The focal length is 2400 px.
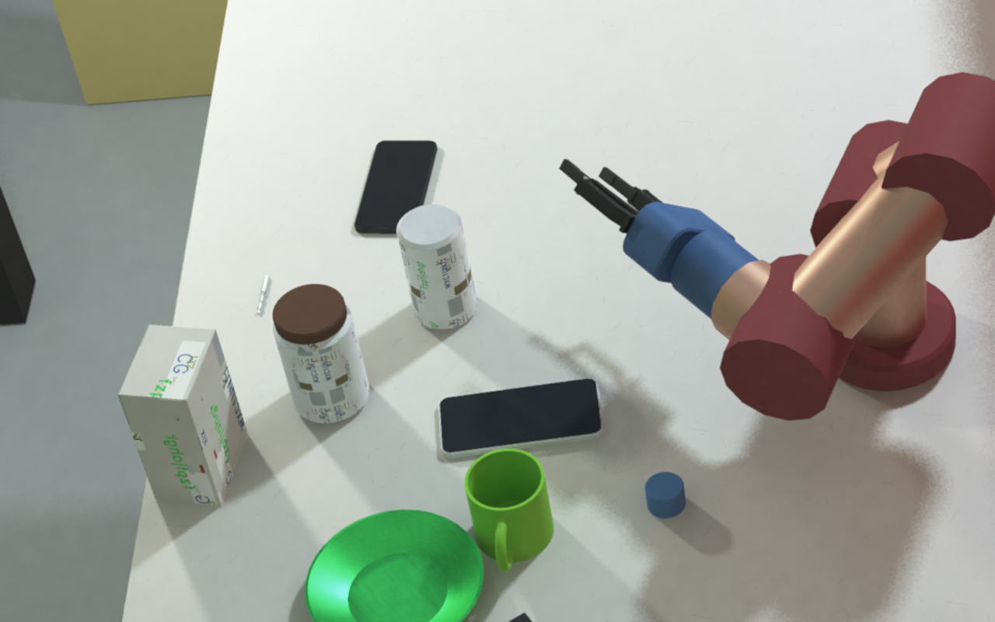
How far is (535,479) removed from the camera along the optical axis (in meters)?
2.24

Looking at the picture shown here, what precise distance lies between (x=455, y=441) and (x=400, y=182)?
38.9 cm

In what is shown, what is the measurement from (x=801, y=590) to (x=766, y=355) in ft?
0.72

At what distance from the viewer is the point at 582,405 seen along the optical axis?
2352mm

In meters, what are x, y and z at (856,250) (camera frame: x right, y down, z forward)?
(0.320, -0.054, 2.138)

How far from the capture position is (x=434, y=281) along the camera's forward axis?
240.7 cm

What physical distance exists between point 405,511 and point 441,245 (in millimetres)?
280

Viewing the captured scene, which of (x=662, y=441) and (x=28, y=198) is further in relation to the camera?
(x=28, y=198)

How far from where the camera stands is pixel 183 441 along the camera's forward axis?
89.39 inches

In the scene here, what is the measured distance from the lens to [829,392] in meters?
2.14

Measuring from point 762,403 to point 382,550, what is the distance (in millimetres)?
385

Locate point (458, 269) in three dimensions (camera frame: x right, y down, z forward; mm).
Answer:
(-39, -42, 2409)

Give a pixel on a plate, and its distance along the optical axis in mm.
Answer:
[396, 571], 2243 mm

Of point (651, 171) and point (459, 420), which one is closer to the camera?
point (459, 420)

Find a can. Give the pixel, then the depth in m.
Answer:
(437, 266), 2.392 m

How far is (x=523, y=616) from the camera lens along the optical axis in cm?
216.8

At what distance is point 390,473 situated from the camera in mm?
2334

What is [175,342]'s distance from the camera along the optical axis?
2.28m

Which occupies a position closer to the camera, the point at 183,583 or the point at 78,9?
the point at 183,583
